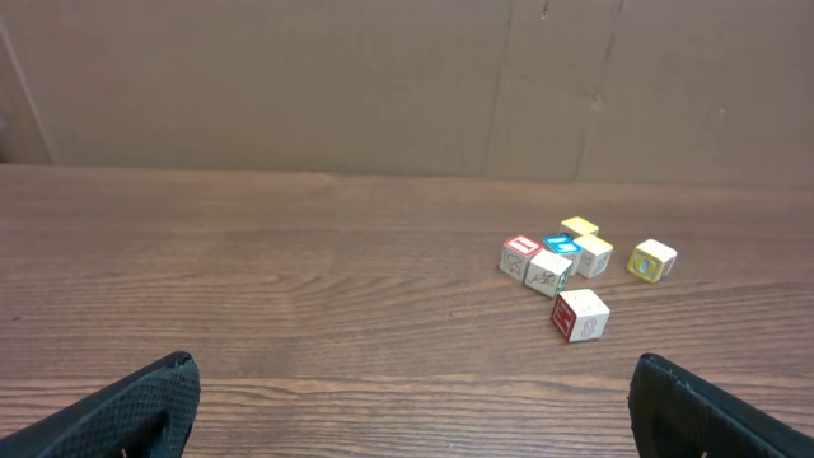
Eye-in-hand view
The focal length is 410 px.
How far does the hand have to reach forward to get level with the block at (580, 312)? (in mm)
194
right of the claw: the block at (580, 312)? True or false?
true
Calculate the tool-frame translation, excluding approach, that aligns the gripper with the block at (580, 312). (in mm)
136 to the right, then 130 down
